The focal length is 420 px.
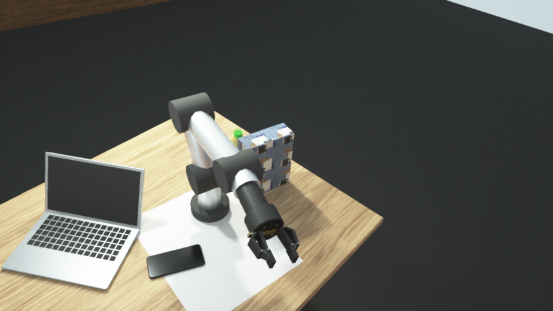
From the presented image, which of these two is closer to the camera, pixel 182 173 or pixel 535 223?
pixel 182 173

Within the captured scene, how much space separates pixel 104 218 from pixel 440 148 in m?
2.242

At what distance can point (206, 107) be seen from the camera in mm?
1147

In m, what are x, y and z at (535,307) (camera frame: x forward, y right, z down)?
(1.931, 1.204, 0.707)

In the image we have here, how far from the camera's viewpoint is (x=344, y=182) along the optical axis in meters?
2.481

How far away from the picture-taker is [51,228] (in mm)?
1223

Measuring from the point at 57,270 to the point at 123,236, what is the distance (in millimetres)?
187

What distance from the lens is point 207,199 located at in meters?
1.248

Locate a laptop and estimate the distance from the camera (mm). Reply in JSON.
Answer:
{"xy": [83, 223], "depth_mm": 1244}

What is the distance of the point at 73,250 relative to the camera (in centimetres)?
117.0

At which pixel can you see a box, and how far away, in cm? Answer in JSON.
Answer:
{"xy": [271, 153], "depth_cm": 129.5}

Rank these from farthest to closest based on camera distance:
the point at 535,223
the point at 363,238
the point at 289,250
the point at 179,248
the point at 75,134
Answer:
the point at 75,134
the point at 535,223
the point at 363,238
the point at 179,248
the point at 289,250

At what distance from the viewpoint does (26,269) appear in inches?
43.94

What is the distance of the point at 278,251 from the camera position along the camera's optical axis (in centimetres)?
122.1

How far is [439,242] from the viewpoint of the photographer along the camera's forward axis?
2.184 metres

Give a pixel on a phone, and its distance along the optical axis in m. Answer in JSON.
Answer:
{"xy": [174, 261], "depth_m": 1.166}

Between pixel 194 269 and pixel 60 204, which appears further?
pixel 60 204

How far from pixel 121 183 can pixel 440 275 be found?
1585 millimetres

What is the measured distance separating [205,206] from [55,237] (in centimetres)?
43.3

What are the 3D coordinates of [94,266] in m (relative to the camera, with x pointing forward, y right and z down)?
(1.136, -0.497, 0.303)
